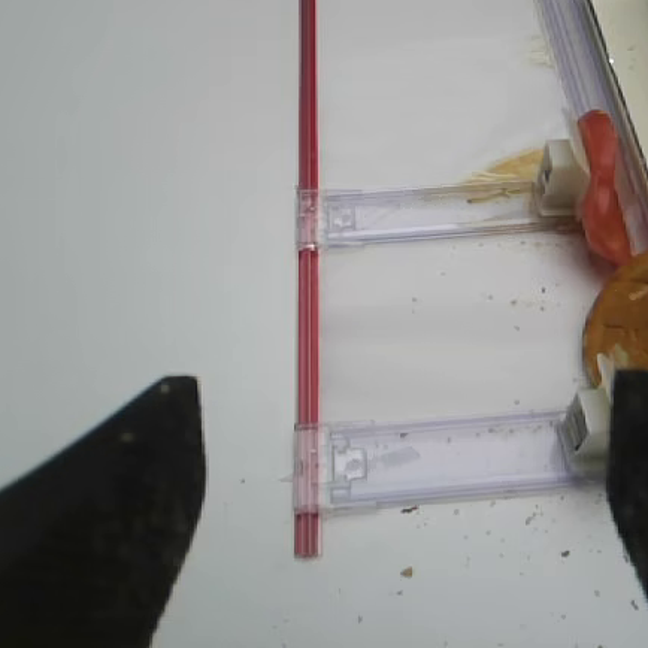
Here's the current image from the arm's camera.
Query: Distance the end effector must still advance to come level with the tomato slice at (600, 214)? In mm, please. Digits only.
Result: 236
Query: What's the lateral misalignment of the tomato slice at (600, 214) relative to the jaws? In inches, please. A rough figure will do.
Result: 4 to the right
